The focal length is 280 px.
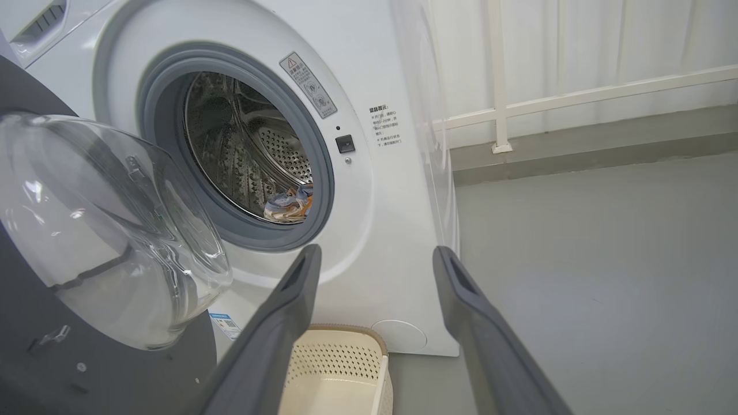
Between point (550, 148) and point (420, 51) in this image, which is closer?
point (420, 51)

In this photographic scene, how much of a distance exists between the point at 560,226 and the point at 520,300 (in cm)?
29.8

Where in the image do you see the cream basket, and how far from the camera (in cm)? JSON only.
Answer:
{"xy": [340, 369], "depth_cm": 54.5}

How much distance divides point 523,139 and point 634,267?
0.621m

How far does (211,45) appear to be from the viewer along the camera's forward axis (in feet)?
1.104

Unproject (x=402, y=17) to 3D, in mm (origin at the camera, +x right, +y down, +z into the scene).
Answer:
(31, -193, 287)

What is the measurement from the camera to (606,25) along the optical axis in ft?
2.719

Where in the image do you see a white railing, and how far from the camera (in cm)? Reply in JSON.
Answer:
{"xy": [578, 97], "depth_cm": 91.8}

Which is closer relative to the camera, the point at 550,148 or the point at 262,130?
the point at 262,130

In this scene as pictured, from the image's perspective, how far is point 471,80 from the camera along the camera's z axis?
0.972 meters

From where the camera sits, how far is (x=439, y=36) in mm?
912

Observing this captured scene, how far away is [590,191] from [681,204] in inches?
8.14

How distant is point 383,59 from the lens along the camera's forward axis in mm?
287

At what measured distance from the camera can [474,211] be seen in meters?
0.933

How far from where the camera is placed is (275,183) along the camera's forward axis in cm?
74.9

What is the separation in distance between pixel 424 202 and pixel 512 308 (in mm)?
395

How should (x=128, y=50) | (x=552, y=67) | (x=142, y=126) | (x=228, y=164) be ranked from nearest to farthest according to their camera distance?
(x=128, y=50), (x=142, y=126), (x=228, y=164), (x=552, y=67)

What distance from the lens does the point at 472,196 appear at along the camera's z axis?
100.7 centimetres

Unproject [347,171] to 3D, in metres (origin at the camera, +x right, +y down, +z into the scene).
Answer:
(-0.033, -0.046, 0.386)
